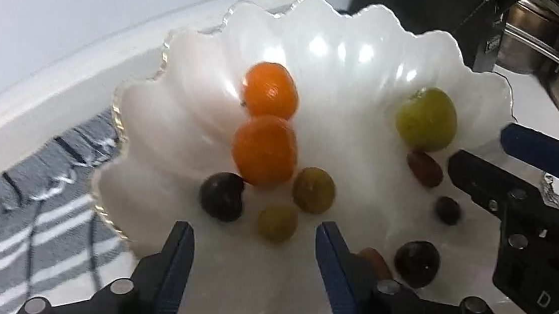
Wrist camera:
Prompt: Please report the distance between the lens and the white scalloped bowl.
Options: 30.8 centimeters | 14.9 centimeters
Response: 14.9 centimeters

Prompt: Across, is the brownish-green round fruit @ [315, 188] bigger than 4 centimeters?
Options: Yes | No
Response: No

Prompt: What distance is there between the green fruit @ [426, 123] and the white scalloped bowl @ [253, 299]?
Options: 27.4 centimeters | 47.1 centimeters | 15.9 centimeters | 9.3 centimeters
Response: 15.9 centimeters

